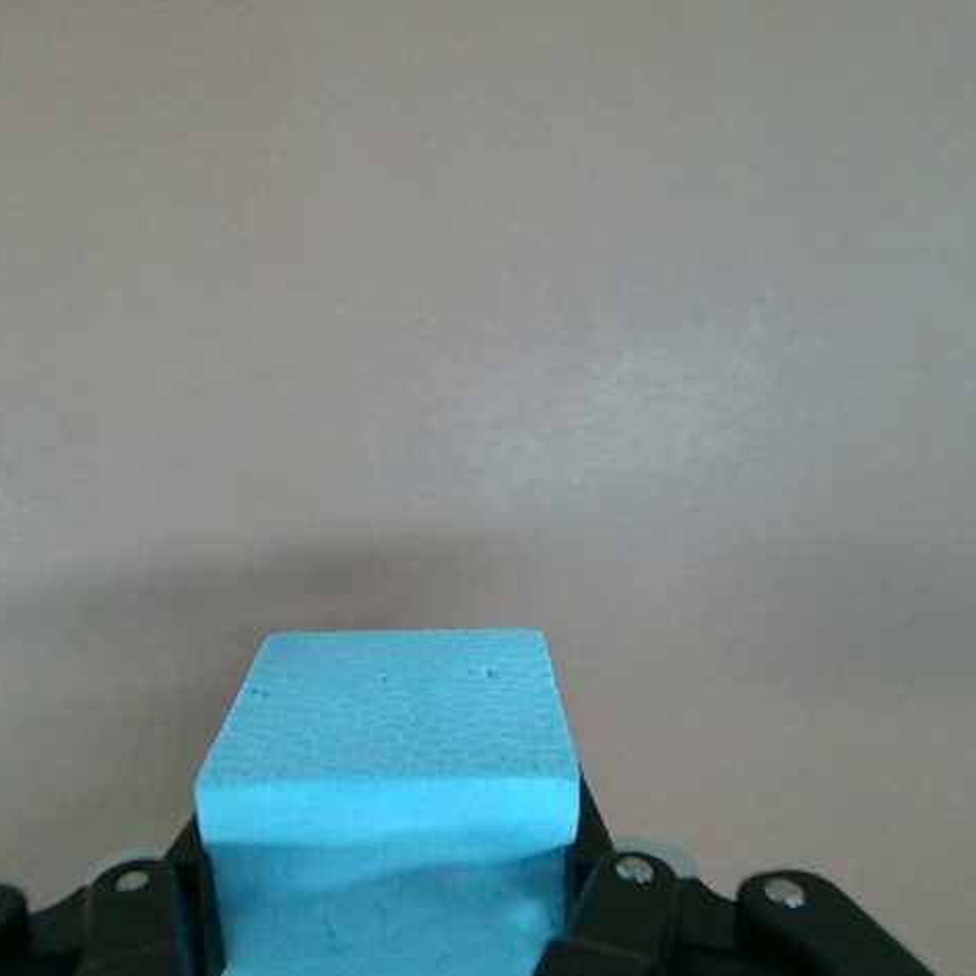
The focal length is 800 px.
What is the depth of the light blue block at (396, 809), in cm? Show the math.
Real span: about 5.7 cm
Endpoints: (197, 809), (578, 809)
Apparent span = 578 - 197 = 381 px
Depth = focal length * real span / apparent span = 800 * 5.7 / 381 = 12.0 cm
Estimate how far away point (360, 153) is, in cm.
38.3
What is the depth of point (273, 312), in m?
0.38
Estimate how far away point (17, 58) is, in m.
0.39
